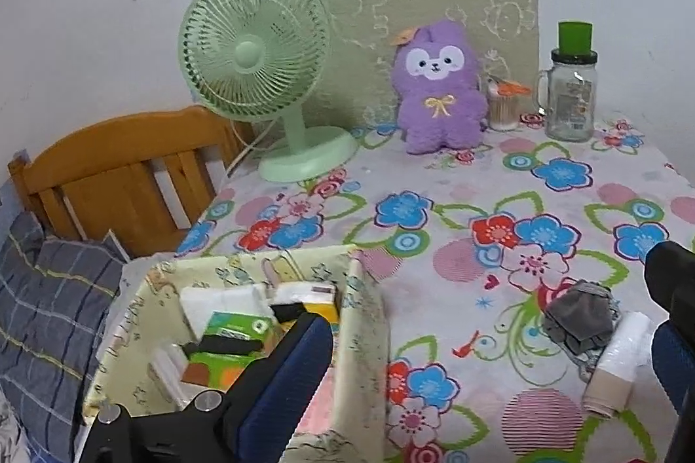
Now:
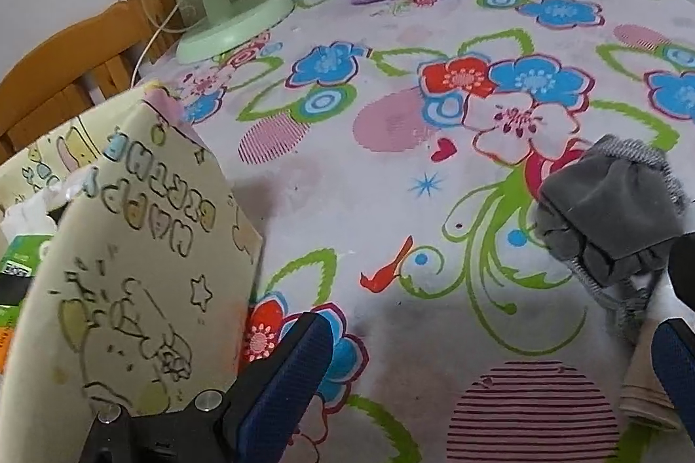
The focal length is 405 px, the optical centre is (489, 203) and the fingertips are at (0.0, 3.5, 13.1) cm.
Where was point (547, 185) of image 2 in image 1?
[549, 305]
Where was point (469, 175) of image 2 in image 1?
[506, 298]
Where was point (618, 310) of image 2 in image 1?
[582, 365]
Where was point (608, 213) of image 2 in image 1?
[578, 319]
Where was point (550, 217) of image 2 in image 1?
[550, 321]
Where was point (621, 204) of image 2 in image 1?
[584, 315]
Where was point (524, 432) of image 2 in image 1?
[538, 419]
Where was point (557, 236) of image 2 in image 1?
[553, 330]
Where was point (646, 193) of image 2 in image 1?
[596, 310]
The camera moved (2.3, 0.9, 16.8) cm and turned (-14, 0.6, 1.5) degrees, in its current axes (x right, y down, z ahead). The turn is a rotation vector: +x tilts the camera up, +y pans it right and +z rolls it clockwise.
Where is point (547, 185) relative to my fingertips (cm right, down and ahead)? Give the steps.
Match in image 1: (549, 305)
Lens distortion: too large to triangulate
Depth by eye ≈ 14.9 cm
Right of the camera = (x - centre x) * depth / focal length = (547 - 489) * 14.9 / 405 = 2.1 cm
Down from the camera = (y - centre y) * depth / focal length = (185 - 203) * 14.9 / 405 = -0.7 cm
From the fingertips = (right, down, depth) - fingertips = (2.1, -0.7, 14.9) - (0.0, 3.5, 13.1) = (2.1, -4.2, 1.8) cm
Between the fingers? no
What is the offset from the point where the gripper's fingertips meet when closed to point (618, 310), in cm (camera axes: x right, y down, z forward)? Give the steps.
Match in image 1: (582, 365)
Lens distortion: too large to triangulate
Depth by eye ≈ 14.6 cm
Right of the camera ≈ 4.9 cm
Down from the camera ≈ 4.1 cm
From the fingertips = (right, down, depth) - fingertips = (4.9, 4.1, 14.6) - (0.0, 3.5, 13.1) = (4.9, 0.6, 1.5) cm
Between the fingers? maybe
